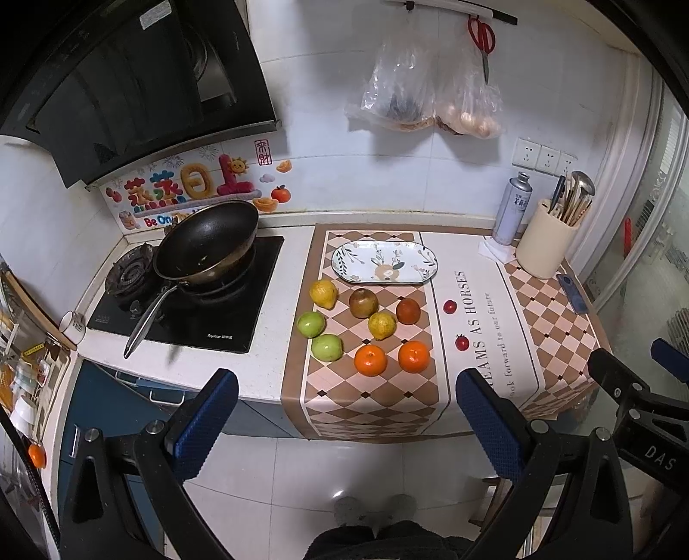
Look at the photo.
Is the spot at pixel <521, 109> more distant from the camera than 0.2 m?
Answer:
Yes
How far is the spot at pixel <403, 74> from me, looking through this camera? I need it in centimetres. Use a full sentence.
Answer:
Looking through the camera, the spot at pixel <403, 74> is about 39.2 cm away.
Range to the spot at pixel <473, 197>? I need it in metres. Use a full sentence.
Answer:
Measured from the camera, the spot at pixel <473, 197> is 0.724 m away.
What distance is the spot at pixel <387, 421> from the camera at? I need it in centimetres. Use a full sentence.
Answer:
In this image, the depth of the spot at pixel <387, 421> is roughly 52.2 cm.
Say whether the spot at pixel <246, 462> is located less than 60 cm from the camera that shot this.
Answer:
No
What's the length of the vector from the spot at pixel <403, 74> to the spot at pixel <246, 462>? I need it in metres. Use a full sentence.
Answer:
The real-world distance between the spot at pixel <403, 74> and the spot at pixel <246, 462> is approximately 1.524 m.
